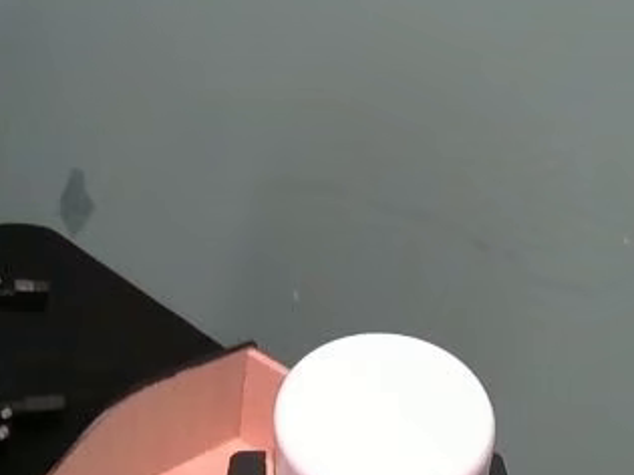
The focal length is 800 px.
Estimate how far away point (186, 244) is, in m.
0.721
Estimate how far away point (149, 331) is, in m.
0.703
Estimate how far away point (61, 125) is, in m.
0.836
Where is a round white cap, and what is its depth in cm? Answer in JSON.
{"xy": [385, 421], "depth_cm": 12.2}
